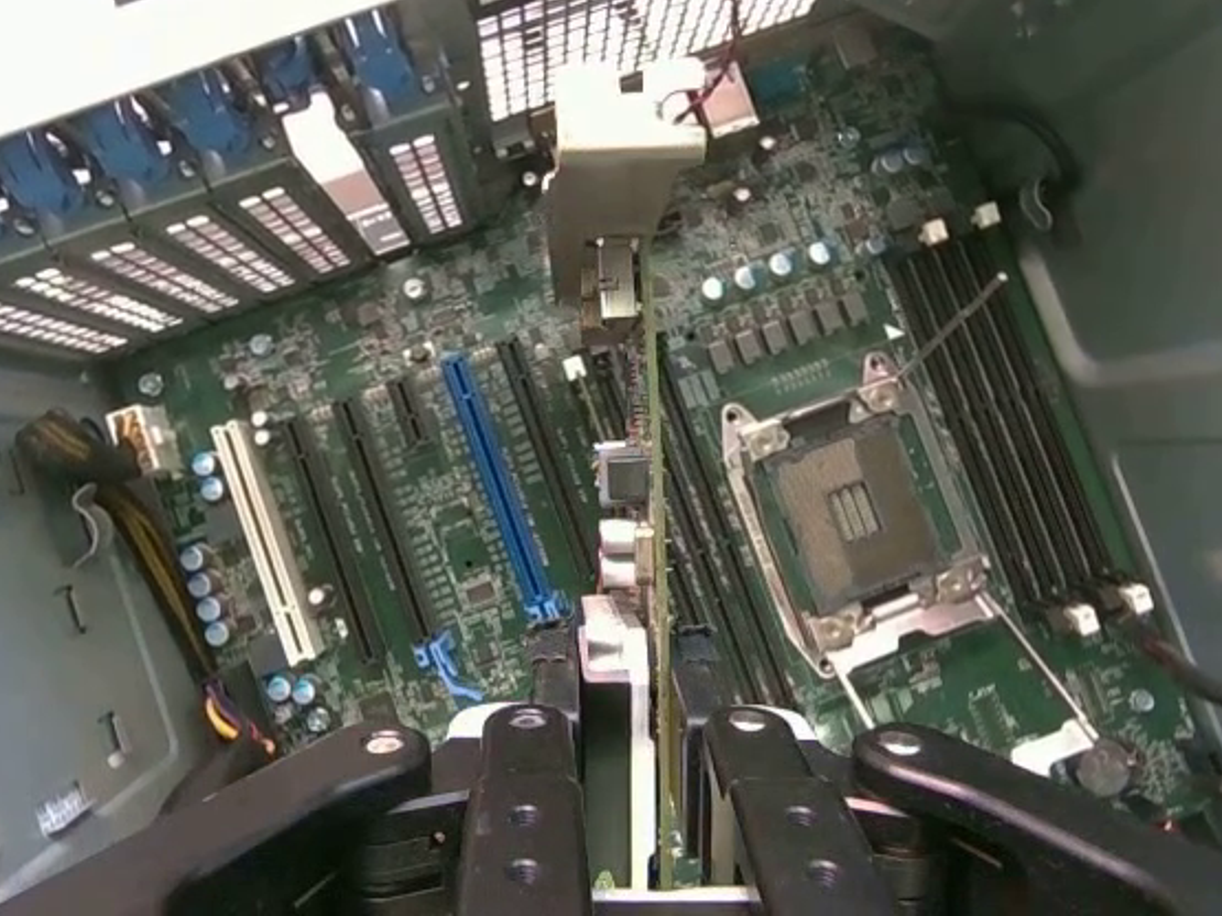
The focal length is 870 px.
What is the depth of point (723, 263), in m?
0.32
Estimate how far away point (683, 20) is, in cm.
25.7
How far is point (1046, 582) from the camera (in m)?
0.30
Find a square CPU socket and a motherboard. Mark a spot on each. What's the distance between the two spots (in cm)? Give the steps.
Square CPU socket: at (844, 492), depth: about 30.8 cm
Motherboard: at (877, 463), depth: about 30.9 cm
Difference across the image: about 1.6 cm
Depth difference = 30.9 - 30.8 = 0.1 cm
Total distance = sqrt(difference across the image^2 + depth difference^2) = sqrt(1.6^2 + 0.1^2) = 1.6 cm
